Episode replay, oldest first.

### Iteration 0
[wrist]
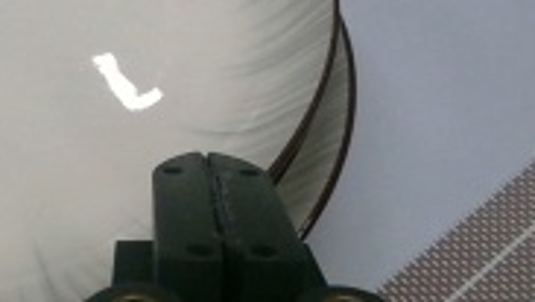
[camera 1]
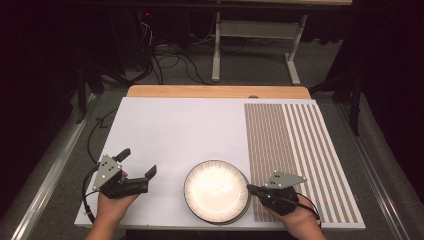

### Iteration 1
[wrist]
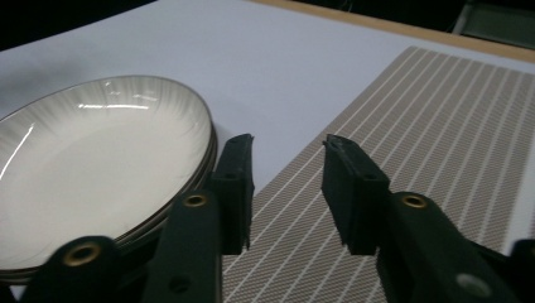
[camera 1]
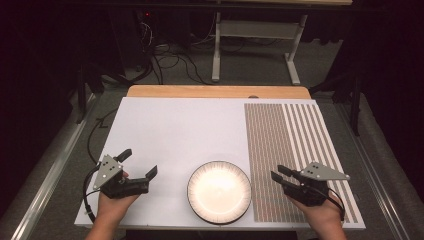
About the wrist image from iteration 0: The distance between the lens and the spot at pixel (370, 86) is 0.198 m.
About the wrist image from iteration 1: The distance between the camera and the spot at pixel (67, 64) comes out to 0.378 m.
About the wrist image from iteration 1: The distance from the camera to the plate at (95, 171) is 0.229 m.
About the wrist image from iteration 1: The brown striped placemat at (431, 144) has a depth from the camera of 0.239 m.
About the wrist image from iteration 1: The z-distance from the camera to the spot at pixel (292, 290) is 0.162 m.
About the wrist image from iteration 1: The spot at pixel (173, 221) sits 0.064 m from the camera.
